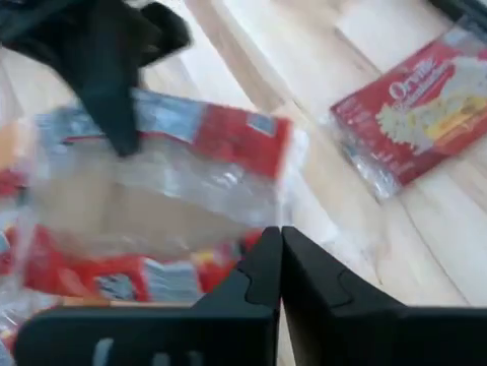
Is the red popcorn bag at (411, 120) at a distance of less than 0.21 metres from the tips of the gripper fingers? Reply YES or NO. NO
